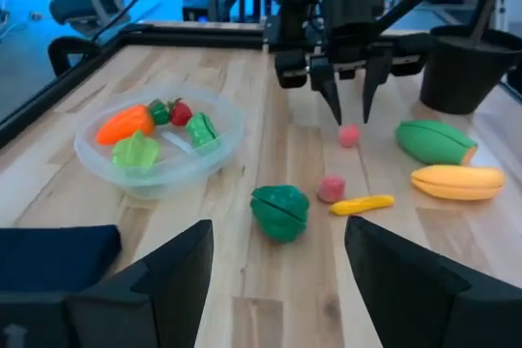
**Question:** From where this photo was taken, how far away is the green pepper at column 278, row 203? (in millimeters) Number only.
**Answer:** 266

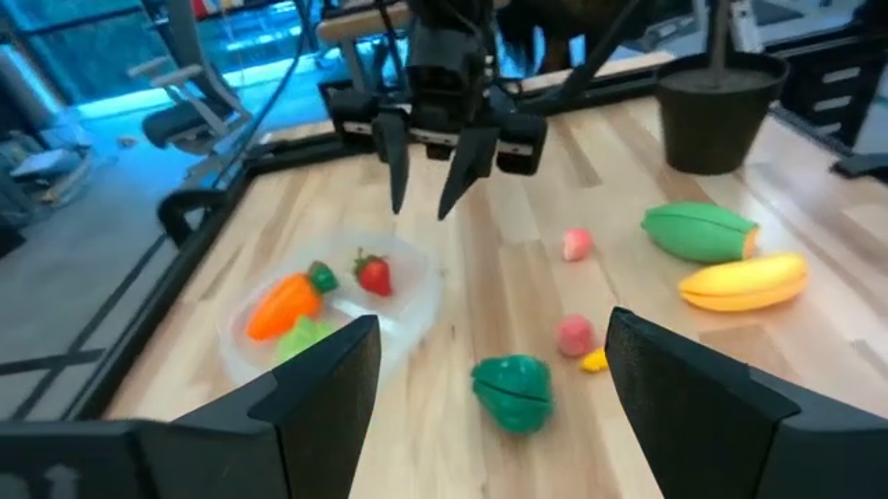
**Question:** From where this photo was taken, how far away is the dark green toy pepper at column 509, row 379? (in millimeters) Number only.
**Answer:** 282

